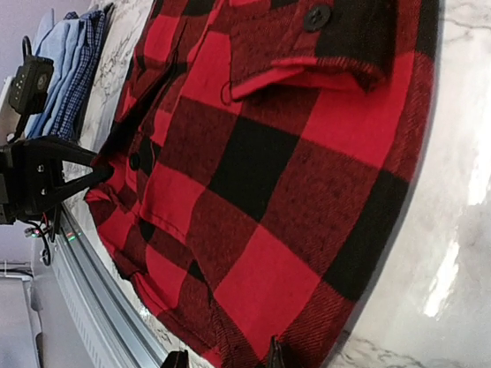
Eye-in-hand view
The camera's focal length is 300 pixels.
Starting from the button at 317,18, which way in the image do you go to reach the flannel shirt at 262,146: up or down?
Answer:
Down
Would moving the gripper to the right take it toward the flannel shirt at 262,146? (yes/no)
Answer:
Yes
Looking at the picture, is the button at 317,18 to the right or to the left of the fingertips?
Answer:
Right
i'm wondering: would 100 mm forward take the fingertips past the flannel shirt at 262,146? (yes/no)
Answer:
Yes
